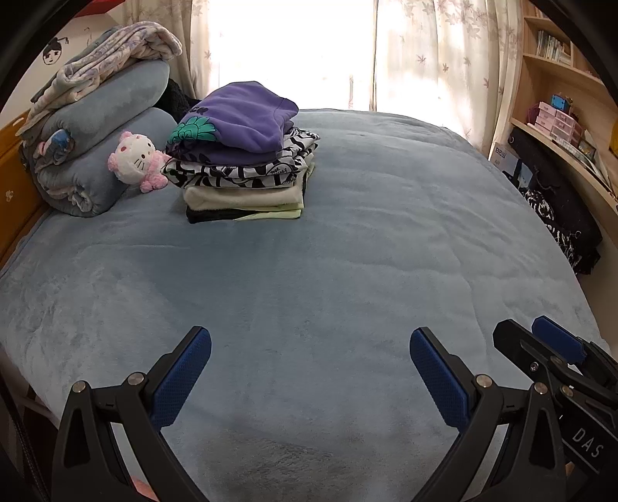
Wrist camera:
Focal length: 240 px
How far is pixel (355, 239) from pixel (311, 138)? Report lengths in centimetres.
Measured in 3D, the distance from pixel (355, 239) to pixel (311, 138) is 27.6 centimeters.
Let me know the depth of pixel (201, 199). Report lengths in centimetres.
The camera is separated from pixel (201, 199) by 46.4 centimeters.
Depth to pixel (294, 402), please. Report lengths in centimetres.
The image puts pixel (294, 402) at a depth of 23.6 centimeters.
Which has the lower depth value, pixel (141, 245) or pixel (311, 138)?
When pixel (141, 245) and pixel (311, 138) are compared by distance to the camera, the closer is pixel (141, 245).
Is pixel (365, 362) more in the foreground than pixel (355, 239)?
Yes.
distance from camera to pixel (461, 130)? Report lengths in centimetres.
The distance from the camera to pixel (461, 130) is 102.9 centimeters.
